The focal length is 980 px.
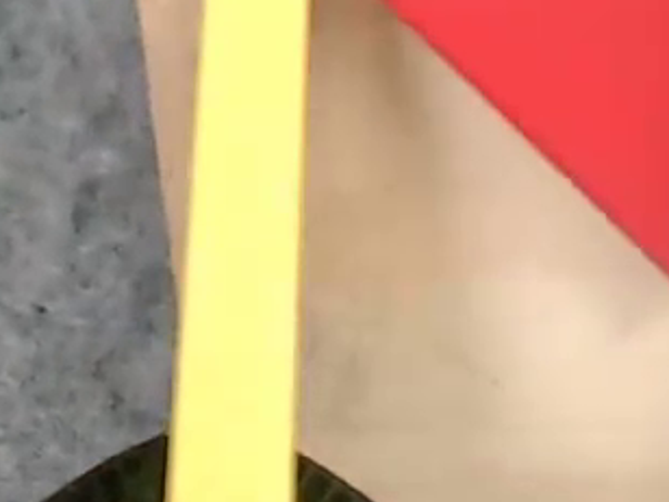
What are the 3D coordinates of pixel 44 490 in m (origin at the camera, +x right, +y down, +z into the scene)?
(-0.044, 0.036, 0.145)

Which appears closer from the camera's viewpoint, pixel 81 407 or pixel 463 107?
pixel 463 107

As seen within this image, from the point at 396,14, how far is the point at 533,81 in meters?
0.016

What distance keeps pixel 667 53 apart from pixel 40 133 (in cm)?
7.2

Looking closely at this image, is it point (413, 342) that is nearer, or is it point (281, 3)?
point (281, 3)

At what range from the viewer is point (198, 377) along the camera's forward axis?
0.087 m

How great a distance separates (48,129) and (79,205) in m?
0.010

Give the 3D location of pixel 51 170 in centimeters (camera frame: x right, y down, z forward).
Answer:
(-3.6, -1.0, 12.2)

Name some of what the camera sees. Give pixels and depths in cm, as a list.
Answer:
- red triangle [650, 14]: 10.0 cm

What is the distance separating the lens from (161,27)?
0.343 ft

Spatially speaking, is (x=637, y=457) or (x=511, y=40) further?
(x=637, y=457)

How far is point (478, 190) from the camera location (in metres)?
0.117

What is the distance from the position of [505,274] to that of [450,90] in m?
0.024

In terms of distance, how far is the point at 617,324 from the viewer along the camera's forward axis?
0.123 meters

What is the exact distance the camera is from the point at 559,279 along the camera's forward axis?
0.121 meters

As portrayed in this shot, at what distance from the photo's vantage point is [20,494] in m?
0.146

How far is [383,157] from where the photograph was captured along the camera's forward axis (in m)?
0.115

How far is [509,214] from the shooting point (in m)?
0.118
